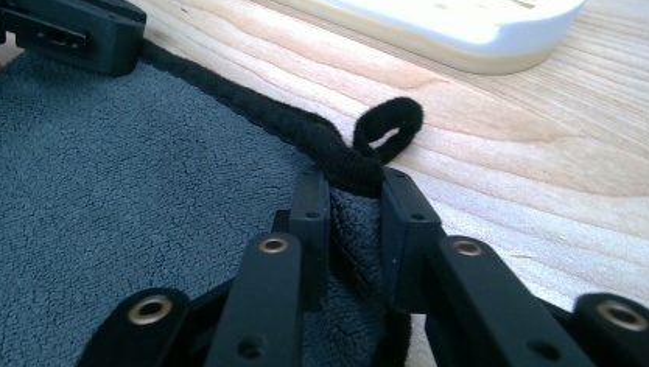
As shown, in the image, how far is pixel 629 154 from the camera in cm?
11.7

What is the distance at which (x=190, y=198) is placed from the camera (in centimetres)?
9.8

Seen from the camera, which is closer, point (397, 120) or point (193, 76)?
point (397, 120)

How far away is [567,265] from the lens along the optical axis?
3.98 inches

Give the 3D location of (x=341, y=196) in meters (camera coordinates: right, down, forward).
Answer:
(0.005, 0.004, 0.095)

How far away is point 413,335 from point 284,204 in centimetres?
4.7

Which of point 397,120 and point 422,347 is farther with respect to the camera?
point 397,120

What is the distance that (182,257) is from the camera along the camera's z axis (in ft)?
0.293

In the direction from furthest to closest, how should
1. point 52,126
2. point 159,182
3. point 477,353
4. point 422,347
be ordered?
1. point 52,126
2. point 159,182
3. point 422,347
4. point 477,353

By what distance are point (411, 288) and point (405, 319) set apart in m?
0.010

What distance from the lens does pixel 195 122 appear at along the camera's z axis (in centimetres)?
11.7

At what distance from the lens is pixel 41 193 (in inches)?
4.02

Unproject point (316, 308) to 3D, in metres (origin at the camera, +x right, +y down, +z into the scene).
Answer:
(-0.002, 0.029, 0.077)

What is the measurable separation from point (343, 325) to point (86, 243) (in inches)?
2.90

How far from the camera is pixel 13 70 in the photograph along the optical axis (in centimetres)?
14.1

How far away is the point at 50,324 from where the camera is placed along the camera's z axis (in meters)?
0.082

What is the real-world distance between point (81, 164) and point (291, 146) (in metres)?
0.068

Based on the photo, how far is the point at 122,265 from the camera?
89 mm

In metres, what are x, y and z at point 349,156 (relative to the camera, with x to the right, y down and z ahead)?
(0.007, -0.008, 0.096)

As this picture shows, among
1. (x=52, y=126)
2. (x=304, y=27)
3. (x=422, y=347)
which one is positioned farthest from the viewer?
(x=304, y=27)

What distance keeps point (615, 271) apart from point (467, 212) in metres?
0.043

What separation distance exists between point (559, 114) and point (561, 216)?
1.73 inches

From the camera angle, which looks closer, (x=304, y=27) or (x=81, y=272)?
(x=81, y=272)
